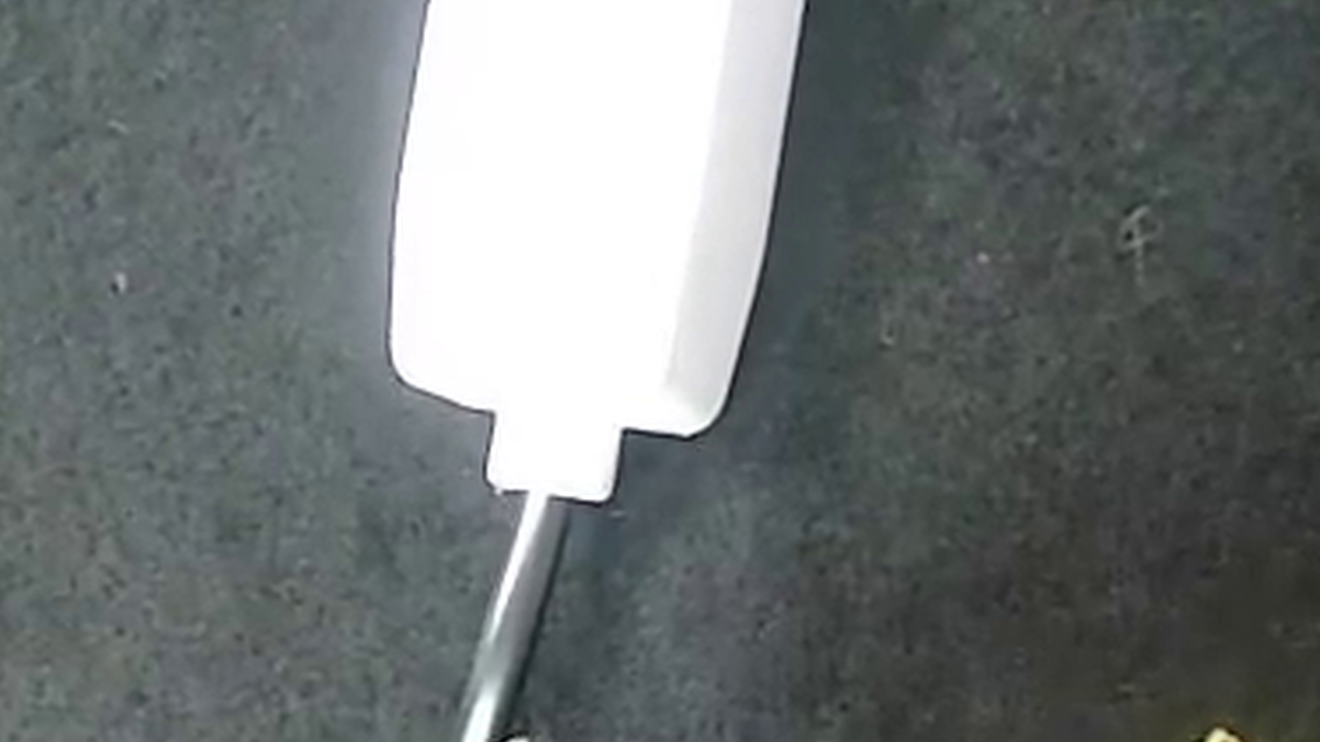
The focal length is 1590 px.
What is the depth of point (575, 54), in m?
0.14
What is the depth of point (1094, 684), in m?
0.14
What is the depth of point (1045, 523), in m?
0.14
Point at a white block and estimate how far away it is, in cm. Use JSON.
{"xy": [593, 124], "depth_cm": 13.7}
